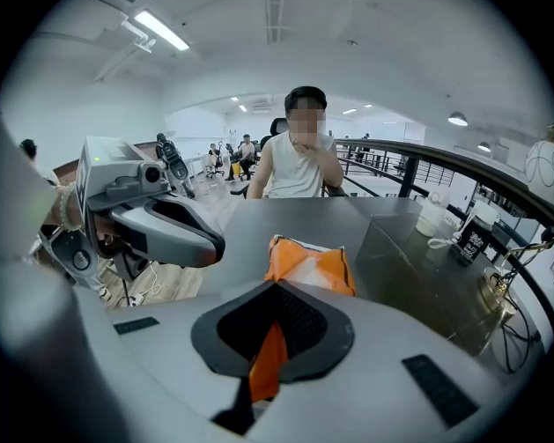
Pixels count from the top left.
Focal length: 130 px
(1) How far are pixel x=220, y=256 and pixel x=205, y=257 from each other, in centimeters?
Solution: 1.3
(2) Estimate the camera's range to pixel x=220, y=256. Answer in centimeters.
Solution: 10.1
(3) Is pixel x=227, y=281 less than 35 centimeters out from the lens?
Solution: yes
